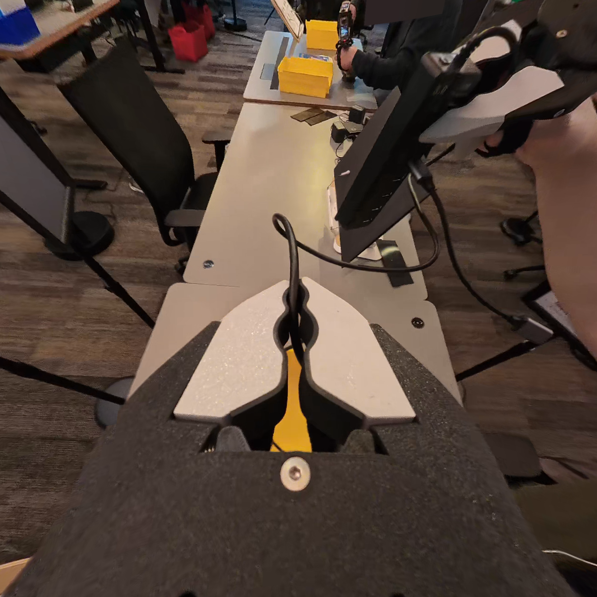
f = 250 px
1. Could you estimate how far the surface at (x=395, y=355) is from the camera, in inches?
3in
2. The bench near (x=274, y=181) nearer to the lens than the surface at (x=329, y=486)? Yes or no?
no
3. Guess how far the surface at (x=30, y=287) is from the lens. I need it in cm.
146cm
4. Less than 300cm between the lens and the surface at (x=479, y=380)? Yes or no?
yes
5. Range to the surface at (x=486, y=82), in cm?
21cm
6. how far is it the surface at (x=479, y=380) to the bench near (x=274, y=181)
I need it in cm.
145cm
